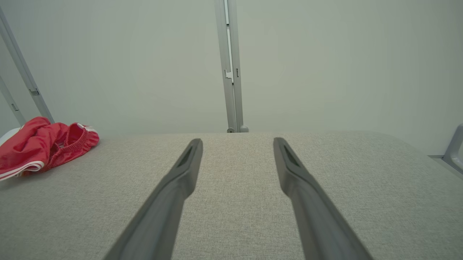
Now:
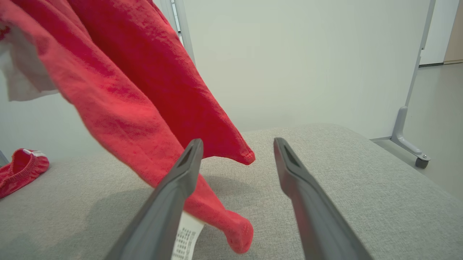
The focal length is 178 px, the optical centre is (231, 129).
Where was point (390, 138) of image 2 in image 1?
[442, 157]
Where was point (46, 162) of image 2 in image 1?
[96, 137]
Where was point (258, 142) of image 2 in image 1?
[302, 144]
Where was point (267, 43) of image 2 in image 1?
[317, 40]
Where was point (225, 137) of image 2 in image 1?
moved
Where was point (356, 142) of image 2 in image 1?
[416, 157]
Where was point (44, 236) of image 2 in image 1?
[96, 207]
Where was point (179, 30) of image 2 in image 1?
[227, 22]
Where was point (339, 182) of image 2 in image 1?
[399, 199]
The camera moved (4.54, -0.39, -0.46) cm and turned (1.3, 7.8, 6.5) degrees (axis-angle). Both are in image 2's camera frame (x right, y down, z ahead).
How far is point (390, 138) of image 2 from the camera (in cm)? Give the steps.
In image 1: (442, 157)
Lens distortion: too large to triangulate
Depth ≈ 89.0 cm
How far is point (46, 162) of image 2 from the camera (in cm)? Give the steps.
In image 1: (96, 137)
Lens distortion: too large to triangulate
Depth ≈ 45.0 cm
